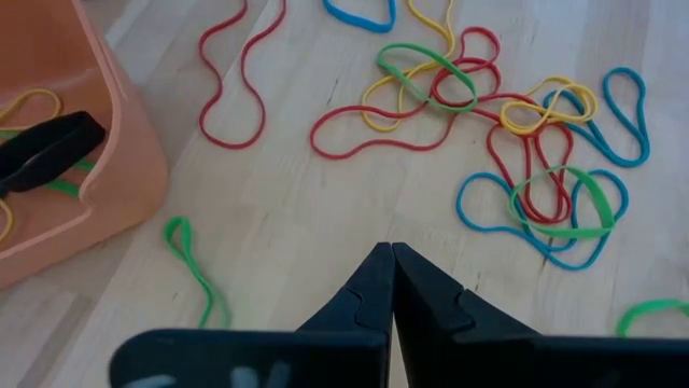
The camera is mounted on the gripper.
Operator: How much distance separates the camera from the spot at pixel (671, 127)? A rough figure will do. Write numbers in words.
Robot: Twenty-five centimetres.
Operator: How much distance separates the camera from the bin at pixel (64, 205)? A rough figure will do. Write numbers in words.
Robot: Twenty-one centimetres.
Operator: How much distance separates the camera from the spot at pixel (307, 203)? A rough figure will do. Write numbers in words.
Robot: Twenty-two centimetres.
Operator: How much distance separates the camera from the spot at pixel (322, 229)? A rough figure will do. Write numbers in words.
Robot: Twenty-one centimetres.
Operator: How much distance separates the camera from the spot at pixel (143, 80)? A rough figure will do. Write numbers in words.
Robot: Twenty-four centimetres.
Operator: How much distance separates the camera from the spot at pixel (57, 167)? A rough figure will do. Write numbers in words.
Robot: Twenty centimetres.
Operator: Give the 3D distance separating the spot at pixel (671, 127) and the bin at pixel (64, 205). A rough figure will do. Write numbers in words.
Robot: Forty-one centimetres.
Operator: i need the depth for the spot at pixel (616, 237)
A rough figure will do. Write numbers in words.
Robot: Twenty-two centimetres.
